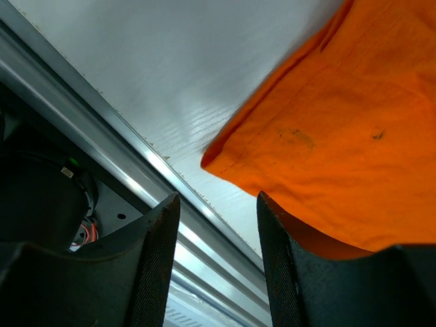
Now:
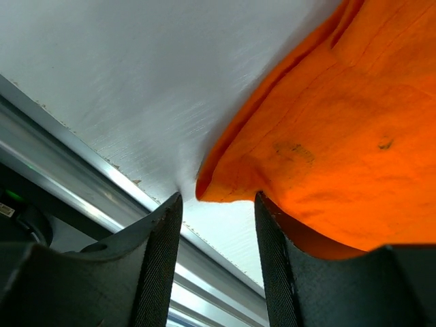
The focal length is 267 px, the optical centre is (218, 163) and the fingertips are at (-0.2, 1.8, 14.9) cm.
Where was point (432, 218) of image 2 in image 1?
[428, 208]
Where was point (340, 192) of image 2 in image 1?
[339, 177]
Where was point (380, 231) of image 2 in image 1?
[379, 217]
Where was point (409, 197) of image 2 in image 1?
[404, 186]
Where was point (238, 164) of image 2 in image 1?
[246, 143]
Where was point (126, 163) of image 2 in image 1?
[159, 141]
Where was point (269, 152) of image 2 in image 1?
[273, 136]
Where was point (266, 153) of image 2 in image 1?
[271, 136]
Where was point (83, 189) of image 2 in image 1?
[124, 162]
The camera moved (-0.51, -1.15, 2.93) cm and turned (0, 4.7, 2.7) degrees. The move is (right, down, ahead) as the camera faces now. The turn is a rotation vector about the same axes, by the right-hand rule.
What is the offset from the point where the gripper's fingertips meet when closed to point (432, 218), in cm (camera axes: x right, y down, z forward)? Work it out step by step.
In image 1: (428, 208)
Lens distortion: small
With the camera's turn undone = (428, 208) rotated by (0, -4.7, -2.7) degrees = (396, 197)
Disparity in x = 396 - 432 = -36 px
Pixels from centre = 396 - 218 = 178 px
Depth = (focal length · move right - pixels from centre · move ahead) / disparity = (267 · (-0.51) - 178 · 2.93) / (-36) = (-136.17 - 521.54) / (-36) = -657.71 / (-36) = 18.3 cm
Right of the camera ≈ 15.2 cm
Down from the camera ≈ 3.9 cm
From the fingertips = (right, down, depth) - fingertips = (15.2, 3.9, 18.3) - (-0.2, 1.8, 14.9) = (15.4, 2.1, 3.4) cm
Is that point where the fingertips would close? no
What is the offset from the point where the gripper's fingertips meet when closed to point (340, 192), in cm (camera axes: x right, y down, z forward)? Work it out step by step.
In image 1: (339, 177)
Lens distortion: small
With the camera's turn undone = (339, 177) rotated by (0, -4.7, -2.7) degrees = (314, 172)
Disparity in x = 314 - 340 = -26 px
Pixels from centre = 314 - 218 = 96 px
Depth = (focal length · move right - pixels from centre · move ahead) / disparity = (267 · (-0.51) - 96 · 2.93) / (-26) = (-136.17 - 281.28) / (-26) = -417.45 / (-26) = 16.1 cm
Right of the camera = (x - centre x) · depth / focal length = (340 - 218) · 16.1 / 267 = 7.4 cm
Down from the camera = (y - centre y) · depth / focal length = (192 - 163) · 16.1 / 267 = 1.7 cm
From the fingertips = (right, down, depth) - fingertips = (7.4, 1.7, 16.1) - (-0.2, 1.8, 14.9) = (7.6, -0.1, 1.2) cm
Is that point where the fingertips would close? no
